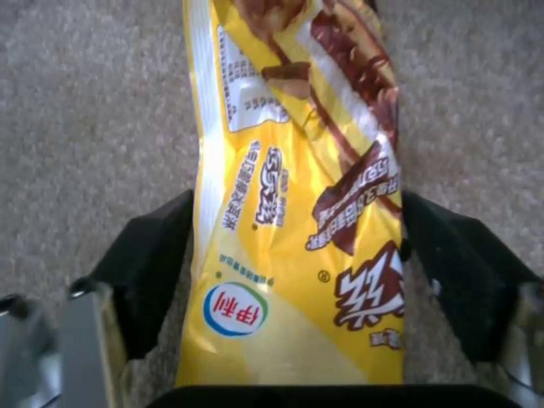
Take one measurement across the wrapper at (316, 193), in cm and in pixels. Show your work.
Physical size ~ 8.0 cm
Edge pixels: (195, 193), (400, 193)
Size in pixels = 400 - 195 = 205 px
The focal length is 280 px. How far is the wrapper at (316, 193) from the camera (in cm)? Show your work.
Distance = focal length * physical size / size in pixels = 280 * 8.0 / 205 = 10.9 cm
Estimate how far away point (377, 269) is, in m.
0.090
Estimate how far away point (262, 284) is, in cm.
9.7
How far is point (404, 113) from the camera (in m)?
0.130
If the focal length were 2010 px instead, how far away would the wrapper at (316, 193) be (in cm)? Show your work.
Distance = focal length * physical size / size in pixels = 2010 * 8.0 / 205 = 78.4 cm
